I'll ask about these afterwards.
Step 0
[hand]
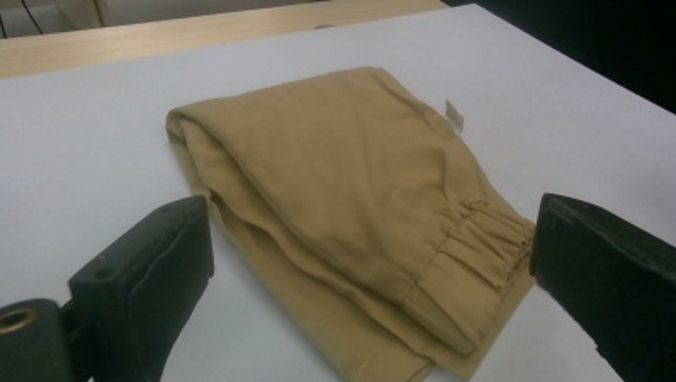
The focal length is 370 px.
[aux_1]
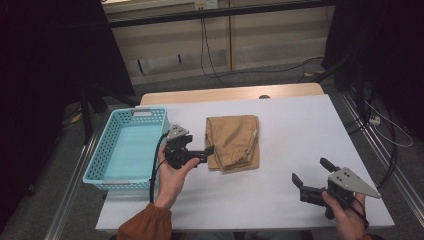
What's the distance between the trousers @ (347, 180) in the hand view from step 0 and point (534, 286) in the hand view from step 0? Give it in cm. 13.4
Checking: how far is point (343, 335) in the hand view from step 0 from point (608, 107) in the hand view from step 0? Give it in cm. 39.7
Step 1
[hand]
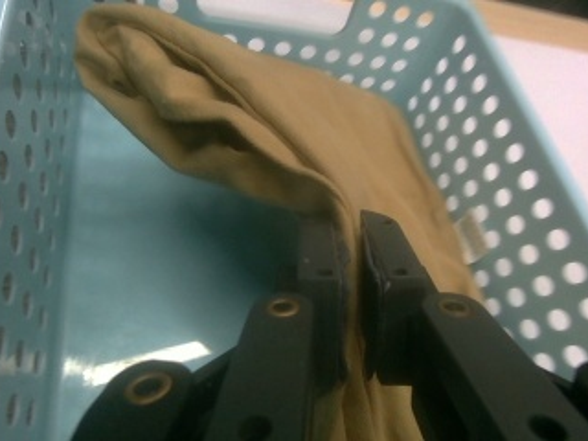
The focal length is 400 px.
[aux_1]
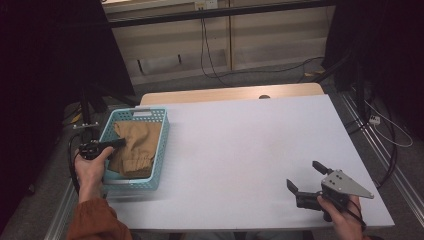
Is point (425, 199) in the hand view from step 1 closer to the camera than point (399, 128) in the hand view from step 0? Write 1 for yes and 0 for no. 1
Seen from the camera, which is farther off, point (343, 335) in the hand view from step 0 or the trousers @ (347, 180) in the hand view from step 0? trousers @ (347, 180) in the hand view from step 0
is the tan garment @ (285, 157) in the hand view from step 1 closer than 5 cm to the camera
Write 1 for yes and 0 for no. 0
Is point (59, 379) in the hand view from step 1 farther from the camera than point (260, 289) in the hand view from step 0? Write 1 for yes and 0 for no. 0
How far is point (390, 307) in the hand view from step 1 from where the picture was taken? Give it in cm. 7.7
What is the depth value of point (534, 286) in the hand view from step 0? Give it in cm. 22.9
